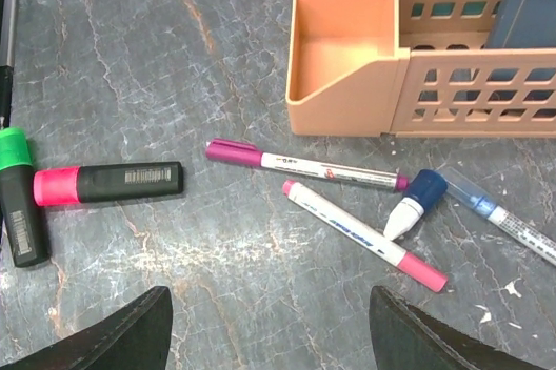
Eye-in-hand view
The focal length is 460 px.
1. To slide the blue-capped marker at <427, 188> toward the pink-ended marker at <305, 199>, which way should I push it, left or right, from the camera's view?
left
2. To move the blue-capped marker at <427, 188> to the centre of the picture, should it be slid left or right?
left
